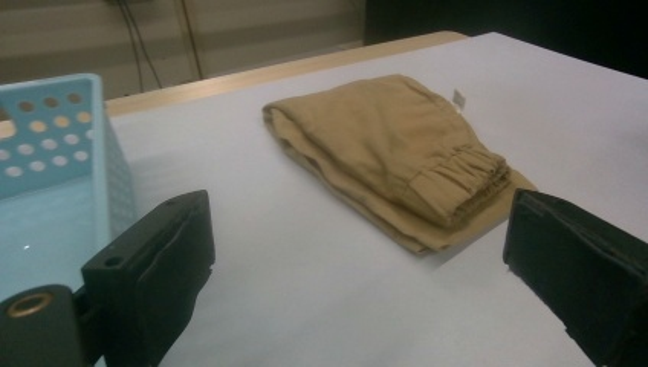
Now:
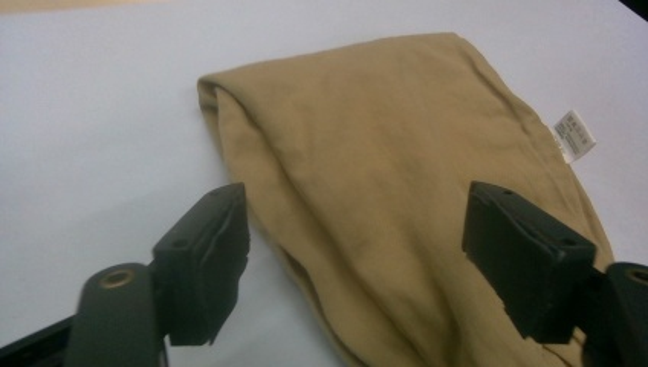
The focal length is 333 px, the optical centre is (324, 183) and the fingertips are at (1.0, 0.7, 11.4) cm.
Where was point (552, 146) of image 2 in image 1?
[451, 108]
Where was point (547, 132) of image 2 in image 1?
[449, 103]
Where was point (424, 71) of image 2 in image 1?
[378, 90]
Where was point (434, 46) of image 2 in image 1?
[385, 80]
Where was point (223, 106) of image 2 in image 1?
[276, 117]
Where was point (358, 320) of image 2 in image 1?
[344, 182]
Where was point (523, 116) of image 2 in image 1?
[435, 100]
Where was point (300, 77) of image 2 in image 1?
[311, 99]
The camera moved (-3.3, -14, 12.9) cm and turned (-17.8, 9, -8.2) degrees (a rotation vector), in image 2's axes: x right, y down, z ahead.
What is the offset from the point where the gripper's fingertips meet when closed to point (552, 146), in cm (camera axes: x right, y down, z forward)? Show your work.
Match in image 1: (451, 108)
Lens distortion: small
Without the rotation = (451, 108) rotated by (17.8, -9, 8.2) degrees = (422, 12)
Disparity in y = 12 - 146 = -134 px
Pixels from centre = 12 - 183 = -171 px
Depth = (focal length * move down - pixels from centre * move ahead) / disparity = (333 * (-14) - (-171) * 12.9) / (-134) = (-4662 - (-2205.9)) / (-134) = -2456.1 / (-134) = 18.3 cm
Right of the camera: about 12.7 cm
Down from the camera: about -2.1 cm
From the fingertips = (right, down, depth) - fingertips = (12.7, -2.1, 18.3) - (1.0, 0.7, 11.4) = (11.7, -2.8, 6.9) cm
Would closing now pinch that exact spot? no
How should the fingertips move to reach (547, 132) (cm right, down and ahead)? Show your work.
Match in image 1: (449, 103)
Lens distortion: small
Without the rotation = (449, 103) rotated by (17.8, -9, 8.2) degrees = (422, 6)
Disparity in y = 6 - 132 = -126 px
Pixels from centre = 6 - 183 = -177 px
Depth = (focal length * move down - pixels from centre * move ahead) / disparity = (333 * (-14) - (-177) * 12.9) / (-126) = (-4662 - (-2283.3)) / (-126) = -2378.7 / (-126) = 18.9 cm
Right of the camera: about 12.8 cm
Down from the camera: about -3.0 cm
From the fingertips = (right, down, depth) - fingertips = (12.8, -3.0, 18.9) - (1.0, 0.7, 11.4) = (11.8, -3.7, 7.5) cm
Would closing now pinch that exact spot? no
